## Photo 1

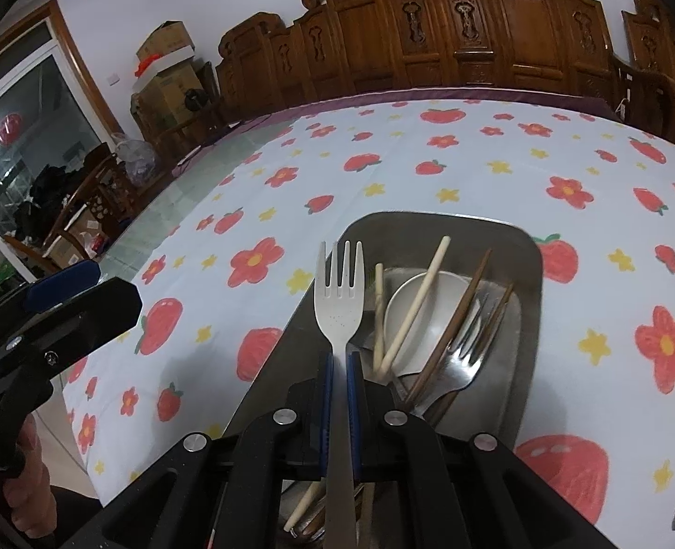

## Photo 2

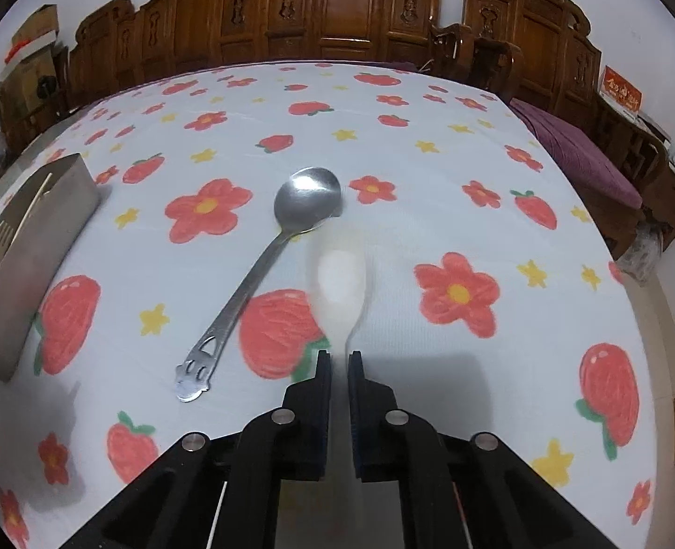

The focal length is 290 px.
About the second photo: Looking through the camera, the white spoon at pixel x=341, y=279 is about 0.149 m away.
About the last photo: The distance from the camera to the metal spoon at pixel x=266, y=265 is 0.162 m.
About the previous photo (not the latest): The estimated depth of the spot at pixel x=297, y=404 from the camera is 0.086 m.
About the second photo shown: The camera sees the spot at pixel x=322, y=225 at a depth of 0.175 m.
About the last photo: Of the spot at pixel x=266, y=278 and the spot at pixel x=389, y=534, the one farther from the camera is the spot at pixel x=266, y=278.
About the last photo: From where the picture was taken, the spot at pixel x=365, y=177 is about 0.216 m away.
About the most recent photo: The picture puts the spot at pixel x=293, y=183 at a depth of 0.177 m.
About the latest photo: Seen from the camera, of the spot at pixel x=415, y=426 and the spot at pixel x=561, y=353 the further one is the spot at pixel x=561, y=353.
